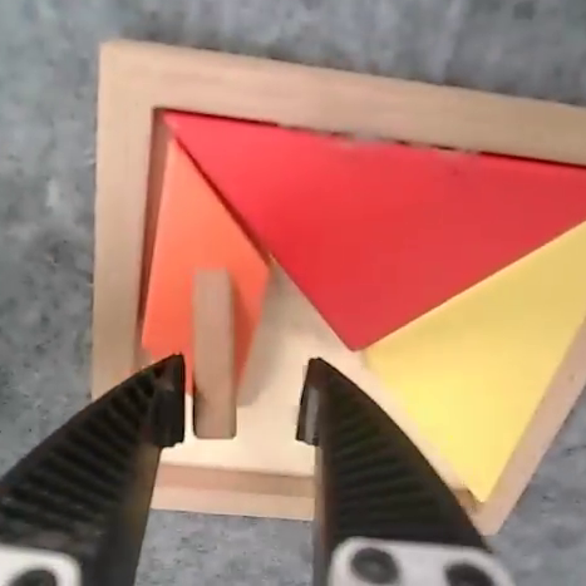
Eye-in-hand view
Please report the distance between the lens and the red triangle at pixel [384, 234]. 11.7cm
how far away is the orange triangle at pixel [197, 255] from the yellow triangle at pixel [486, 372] 7.5cm
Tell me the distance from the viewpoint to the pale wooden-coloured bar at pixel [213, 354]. 12.4cm
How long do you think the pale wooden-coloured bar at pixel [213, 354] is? 3.8cm
